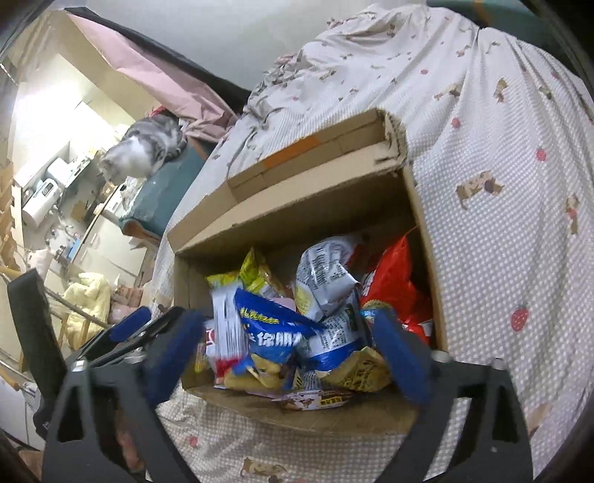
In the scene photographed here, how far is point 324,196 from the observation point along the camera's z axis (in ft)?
0.560

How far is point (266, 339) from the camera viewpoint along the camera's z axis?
0.505 ft

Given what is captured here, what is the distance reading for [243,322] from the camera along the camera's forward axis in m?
0.162

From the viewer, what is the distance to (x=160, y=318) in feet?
0.510

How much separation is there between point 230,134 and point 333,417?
97.1 cm

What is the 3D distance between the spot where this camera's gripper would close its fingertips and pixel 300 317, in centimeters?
4.4

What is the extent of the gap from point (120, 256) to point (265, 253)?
101.14 inches

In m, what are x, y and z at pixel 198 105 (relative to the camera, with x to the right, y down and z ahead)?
(-0.384, -0.607, 0.788)

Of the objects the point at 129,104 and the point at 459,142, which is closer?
the point at 459,142

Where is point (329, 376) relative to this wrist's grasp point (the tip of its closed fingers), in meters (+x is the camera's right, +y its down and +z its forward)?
(0.029, 0.054, 0.012)

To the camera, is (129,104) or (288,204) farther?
(129,104)

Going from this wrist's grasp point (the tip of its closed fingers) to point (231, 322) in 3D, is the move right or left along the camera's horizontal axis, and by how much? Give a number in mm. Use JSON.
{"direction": "left", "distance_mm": 58}

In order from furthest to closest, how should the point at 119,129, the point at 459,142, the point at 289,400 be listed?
the point at 119,129 → the point at 459,142 → the point at 289,400

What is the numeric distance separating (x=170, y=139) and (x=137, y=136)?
117 mm

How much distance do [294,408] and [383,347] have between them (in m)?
0.129

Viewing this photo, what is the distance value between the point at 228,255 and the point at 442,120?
40.7cm

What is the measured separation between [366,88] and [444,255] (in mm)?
489

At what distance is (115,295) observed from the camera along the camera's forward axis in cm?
172.7

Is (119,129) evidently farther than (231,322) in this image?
Yes

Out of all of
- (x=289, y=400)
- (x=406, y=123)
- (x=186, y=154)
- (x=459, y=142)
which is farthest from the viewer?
(x=186, y=154)

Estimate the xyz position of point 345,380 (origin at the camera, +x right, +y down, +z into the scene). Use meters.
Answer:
(0.042, 0.097, 0.143)

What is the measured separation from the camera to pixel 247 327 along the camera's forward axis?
16.0 centimetres

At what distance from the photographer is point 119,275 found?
195.0 centimetres

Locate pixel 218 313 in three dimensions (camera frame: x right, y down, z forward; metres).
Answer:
(-0.074, 0.071, 0.231)

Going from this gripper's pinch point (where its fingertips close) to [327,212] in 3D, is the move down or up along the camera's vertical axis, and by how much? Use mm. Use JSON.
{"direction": "up", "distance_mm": 67}

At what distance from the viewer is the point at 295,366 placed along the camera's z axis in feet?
0.615

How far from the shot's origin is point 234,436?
0.228 metres
